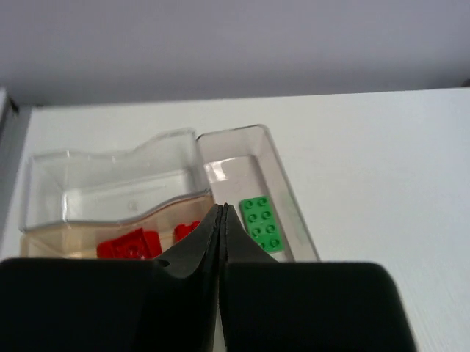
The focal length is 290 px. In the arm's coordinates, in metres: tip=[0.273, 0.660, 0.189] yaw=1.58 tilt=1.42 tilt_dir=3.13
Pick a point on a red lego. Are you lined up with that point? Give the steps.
Red lego: pixel (137, 245)
Going straight down, the gripper lands at: (210, 278)
Gap right in the picture ≈ -0.070 m
Gap up in the picture ≈ 0.020 m
Picture right, in the arm's axes = (cos(yaw), sin(yaw)) = (cos(1.58), sin(1.58)) = (-0.009, 1.000)
Picture up, in the arm's axes = (-sin(yaw), cos(yaw)) = (-1.000, -0.009)
Move = gap right * picture right + gap up * picture up = -0.070 * (-0.009, 1.000) + 0.020 * (-1.000, -0.009) = (-0.019, -0.070) m
New position = tip + move = (0.273, 0.660) + (-0.019, -0.070) = (0.254, 0.590) m
Distance to move = sqrt((-0.019)^2 + (-0.070)^2) = 0.073 m
Lined up (within 0.02 m)? 0.073 >= 0.02, so no
